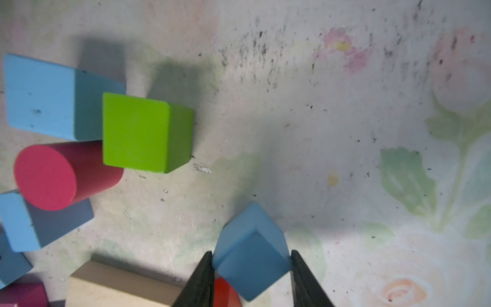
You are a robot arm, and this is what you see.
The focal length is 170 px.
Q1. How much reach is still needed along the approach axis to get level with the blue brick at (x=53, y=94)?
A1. 16mm

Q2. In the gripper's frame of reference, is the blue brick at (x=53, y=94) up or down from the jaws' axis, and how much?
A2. 78mm up

